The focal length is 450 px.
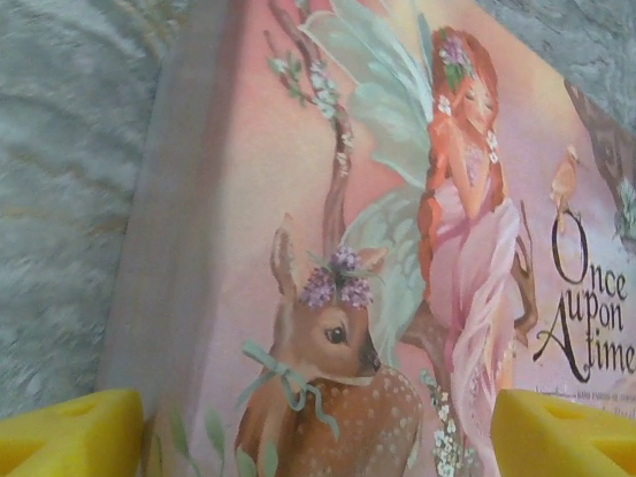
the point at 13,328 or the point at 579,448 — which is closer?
the point at 579,448

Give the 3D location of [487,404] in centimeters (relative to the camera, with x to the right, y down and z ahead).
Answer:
(4.7, 4.6, 12.5)

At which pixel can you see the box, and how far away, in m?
[399,199], 0.115 m

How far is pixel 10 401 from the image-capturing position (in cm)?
12.7

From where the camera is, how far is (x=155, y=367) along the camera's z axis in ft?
0.32

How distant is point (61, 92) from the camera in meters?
0.15

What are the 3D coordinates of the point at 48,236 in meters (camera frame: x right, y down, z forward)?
(-0.085, -0.001, 0.139)

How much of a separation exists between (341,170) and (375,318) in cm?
3.5

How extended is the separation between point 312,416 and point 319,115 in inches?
2.58

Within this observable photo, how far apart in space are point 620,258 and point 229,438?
184 millimetres

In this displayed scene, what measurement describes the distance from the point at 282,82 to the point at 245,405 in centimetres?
6.8

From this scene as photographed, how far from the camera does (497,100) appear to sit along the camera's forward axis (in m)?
0.15

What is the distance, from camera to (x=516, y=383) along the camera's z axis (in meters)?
0.14

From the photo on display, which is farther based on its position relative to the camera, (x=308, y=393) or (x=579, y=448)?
(x=308, y=393)

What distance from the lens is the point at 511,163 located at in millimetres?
149

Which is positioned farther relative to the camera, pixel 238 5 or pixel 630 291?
pixel 630 291

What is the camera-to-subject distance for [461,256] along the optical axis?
5.02 inches

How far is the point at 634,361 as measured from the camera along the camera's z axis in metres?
0.19
